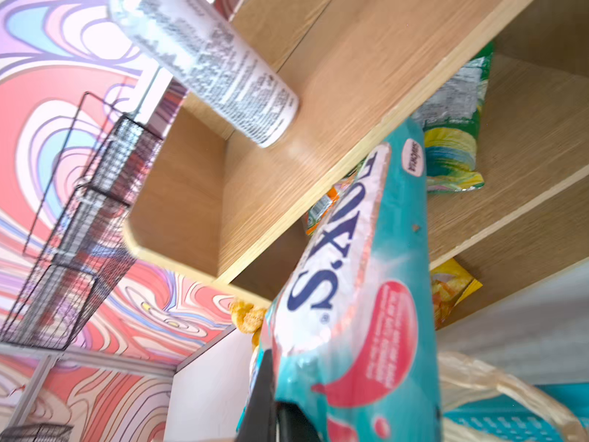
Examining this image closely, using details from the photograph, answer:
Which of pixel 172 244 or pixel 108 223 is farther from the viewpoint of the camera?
pixel 108 223

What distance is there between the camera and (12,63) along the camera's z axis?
0.309 m

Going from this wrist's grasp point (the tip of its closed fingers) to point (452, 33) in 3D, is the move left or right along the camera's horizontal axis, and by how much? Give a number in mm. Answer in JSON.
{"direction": "right", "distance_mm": 88}

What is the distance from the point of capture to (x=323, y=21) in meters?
0.288

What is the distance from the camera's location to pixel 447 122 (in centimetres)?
25.1

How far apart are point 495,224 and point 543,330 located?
0.563 ft

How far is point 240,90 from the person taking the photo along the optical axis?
194mm

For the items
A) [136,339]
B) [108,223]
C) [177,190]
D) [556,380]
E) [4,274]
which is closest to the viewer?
[177,190]

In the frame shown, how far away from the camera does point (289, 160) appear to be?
0.201m

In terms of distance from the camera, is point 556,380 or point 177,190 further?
point 556,380

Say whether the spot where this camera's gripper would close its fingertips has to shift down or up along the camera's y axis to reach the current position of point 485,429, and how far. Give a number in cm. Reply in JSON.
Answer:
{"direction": "down", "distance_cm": 11.8}

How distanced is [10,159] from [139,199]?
0.408 metres

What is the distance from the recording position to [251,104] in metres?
0.202

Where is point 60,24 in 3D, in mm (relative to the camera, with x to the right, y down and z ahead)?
(-297, -235, 293)

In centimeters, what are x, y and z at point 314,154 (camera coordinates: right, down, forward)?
(1.3, -4.4, 17.8)

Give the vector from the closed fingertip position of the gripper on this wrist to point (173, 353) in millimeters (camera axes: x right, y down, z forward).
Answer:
(-424, 391, 756)

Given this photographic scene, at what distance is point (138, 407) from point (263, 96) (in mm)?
1024

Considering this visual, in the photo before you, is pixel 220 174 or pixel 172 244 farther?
pixel 220 174

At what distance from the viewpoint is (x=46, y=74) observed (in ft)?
1.059

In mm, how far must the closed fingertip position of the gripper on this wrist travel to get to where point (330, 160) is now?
112

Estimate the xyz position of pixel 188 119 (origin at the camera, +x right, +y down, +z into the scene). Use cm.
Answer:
(-14.9, -13.3, 33.4)

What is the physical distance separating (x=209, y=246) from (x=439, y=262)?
214 mm

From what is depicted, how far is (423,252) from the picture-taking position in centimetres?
9.0

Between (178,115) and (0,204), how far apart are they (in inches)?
16.71

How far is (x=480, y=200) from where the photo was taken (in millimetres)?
234

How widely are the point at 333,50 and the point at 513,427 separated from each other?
0.339 meters

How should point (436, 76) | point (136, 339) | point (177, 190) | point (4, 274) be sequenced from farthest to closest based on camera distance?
1. point (136, 339)
2. point (4, 274)
3. point (177, 190)
4. point (436, 76)
